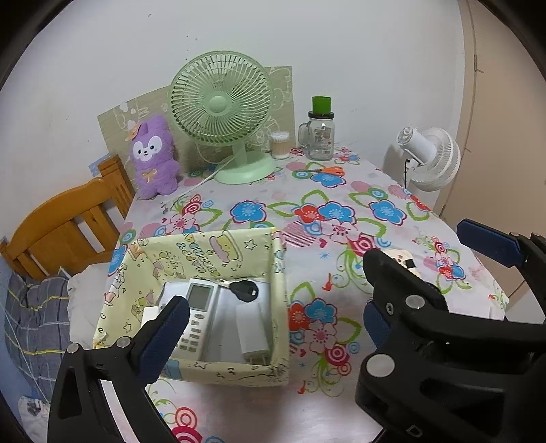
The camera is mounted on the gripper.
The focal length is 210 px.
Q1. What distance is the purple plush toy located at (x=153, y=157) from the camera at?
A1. 444 mm

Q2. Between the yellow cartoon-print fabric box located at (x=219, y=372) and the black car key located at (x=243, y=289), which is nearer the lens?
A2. the yellow cartoon-print fabric box

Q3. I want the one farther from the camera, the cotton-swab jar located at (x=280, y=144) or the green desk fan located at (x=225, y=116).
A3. the cotton-swab jar

